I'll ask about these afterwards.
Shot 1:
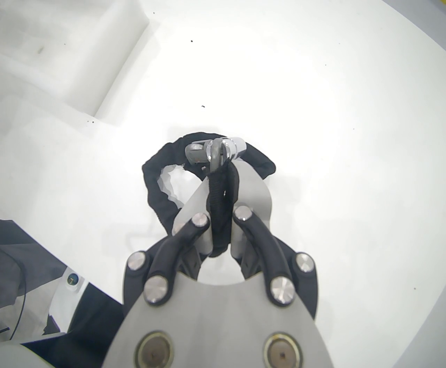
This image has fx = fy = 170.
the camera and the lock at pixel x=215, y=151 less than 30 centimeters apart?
Yes
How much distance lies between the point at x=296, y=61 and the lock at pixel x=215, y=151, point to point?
Approx. 20.8 centimeters
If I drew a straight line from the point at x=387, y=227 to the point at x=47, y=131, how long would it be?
Approx. 49.0 centimeters
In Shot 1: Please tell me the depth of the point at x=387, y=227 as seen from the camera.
Approx. 21.5 centimeters
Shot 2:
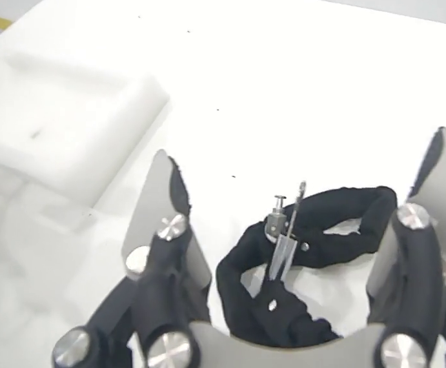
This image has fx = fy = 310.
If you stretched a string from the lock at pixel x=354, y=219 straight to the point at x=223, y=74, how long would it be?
Approx. 24.7 centimeters
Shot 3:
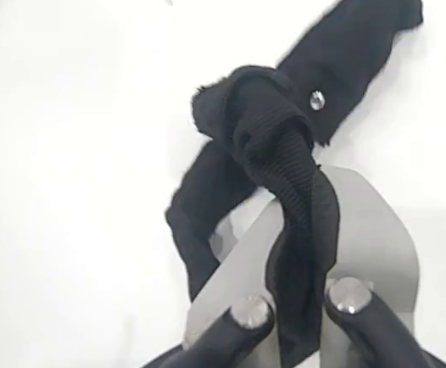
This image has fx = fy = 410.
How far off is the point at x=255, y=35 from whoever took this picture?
Approx. 22.4 centimeters
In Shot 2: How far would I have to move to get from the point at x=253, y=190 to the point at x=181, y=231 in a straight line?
Approx. 21.8 centimeters
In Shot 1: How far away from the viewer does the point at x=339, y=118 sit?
Approx. 21.9 centimeters
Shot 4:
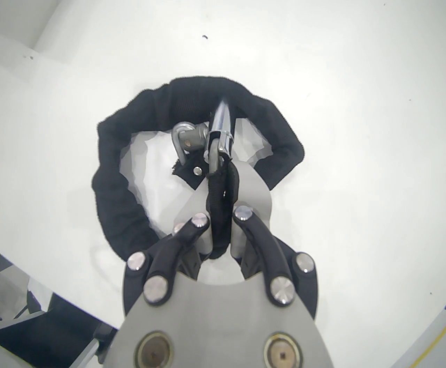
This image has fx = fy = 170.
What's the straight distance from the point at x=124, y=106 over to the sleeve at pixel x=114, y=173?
Approx. 5.7 centimeters
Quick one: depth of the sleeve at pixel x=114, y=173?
Approx. 12.3 centimeters
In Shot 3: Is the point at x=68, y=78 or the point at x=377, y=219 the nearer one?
The point at x=377, y=219
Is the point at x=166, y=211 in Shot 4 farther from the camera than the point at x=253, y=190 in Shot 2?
No
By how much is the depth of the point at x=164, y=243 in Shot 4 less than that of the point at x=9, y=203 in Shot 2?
31.3 centimeters
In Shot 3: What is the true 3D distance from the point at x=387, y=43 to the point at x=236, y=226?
Approx. 11.8 centimeters
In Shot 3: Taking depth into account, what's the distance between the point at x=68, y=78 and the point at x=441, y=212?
Approx. 21.4 centimeters
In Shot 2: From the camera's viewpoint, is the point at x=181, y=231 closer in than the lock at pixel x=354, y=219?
Yes
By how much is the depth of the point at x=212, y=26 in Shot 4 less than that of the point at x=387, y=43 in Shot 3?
6.2 centimeters
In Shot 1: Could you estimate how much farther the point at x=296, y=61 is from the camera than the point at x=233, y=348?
Approx. 17.5 centimeters
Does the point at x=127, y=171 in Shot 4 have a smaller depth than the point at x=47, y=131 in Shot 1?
Yes
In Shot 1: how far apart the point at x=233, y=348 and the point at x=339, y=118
Approx. 26.5 centimeters
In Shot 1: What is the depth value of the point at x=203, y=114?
Approx. 21.7 centimeters
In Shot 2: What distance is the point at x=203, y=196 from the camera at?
Approx. 32.1 centimeters
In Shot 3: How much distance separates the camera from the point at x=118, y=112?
Approx. 23.4 centimeters
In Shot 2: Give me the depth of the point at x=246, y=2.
Approx. 45.7 centimeters
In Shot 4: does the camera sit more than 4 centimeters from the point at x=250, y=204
Yes
